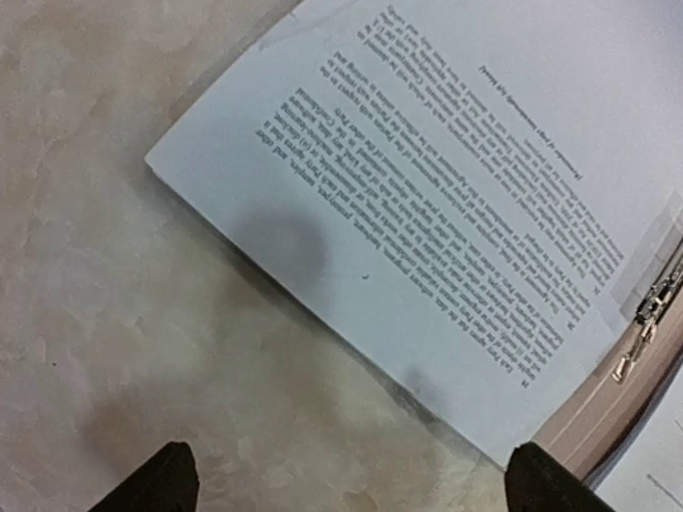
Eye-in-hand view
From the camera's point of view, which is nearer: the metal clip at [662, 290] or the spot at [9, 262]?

The nearer one is the spot at [9, 262].

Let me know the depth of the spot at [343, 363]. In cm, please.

Roughly 18.8 centimetres from the viewpoint.

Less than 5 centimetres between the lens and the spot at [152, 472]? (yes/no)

No

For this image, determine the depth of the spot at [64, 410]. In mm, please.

About 177 millimetres.

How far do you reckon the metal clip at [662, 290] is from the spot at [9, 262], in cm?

My estimate is 32.4 centimetres.

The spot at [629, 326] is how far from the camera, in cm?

Around 20.1 centimetres.

